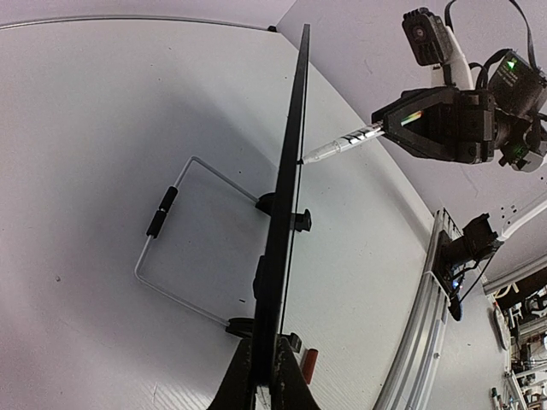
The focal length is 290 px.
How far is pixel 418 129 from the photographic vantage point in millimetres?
233

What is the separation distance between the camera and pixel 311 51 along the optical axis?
795 mm

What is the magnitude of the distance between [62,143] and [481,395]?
2.904ft

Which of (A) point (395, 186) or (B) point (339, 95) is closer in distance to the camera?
(A) point (395, 186)

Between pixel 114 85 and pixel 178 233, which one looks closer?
pixel 178 233

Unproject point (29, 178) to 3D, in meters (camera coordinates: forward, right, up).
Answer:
(0.206, -0.217, 0.019)

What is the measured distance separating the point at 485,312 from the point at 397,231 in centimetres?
48.6

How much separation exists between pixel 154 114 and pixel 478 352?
828 mm

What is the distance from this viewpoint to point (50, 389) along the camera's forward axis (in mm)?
139

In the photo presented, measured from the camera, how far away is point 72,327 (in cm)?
17.4

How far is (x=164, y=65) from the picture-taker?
0.396 m

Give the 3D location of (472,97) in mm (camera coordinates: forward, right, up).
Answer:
(198, 178, 88)

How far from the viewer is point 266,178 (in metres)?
0.391

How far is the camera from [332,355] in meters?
0.297

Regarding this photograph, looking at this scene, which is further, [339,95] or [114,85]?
[339,95]

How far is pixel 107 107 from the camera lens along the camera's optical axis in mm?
297

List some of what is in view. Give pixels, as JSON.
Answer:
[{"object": "thin bent wire stand", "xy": [161, 212]}]

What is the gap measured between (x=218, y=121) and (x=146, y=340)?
0.297m
